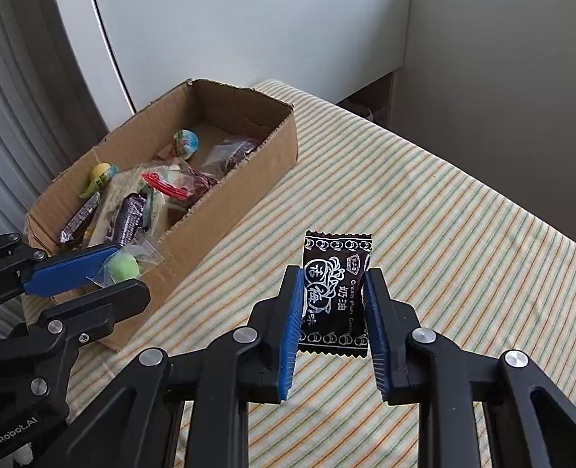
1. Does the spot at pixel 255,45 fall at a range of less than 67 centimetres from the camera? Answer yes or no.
Yes.
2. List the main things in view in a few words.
Black grippers, dark packet, brown open box, small wrapped items, striped surface
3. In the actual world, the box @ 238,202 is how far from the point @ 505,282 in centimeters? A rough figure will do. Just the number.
23
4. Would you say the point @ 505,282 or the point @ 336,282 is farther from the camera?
point @ 505,282
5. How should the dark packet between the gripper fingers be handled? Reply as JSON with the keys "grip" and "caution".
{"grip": "close the fingers gently on its two long sides", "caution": "avoid squeezing hard, as the wrapper could crush or tear"}
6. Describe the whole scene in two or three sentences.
A black two-fingered gripper is positioned around a dark patterned packet on a light, striped wood-look surface. To the left is an open brown box holding an assortment of small wrapped items. Part of another black gripper is visible at the left edge, with something clear and green by it.
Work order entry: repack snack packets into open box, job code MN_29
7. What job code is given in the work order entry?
The job code is MN_29.
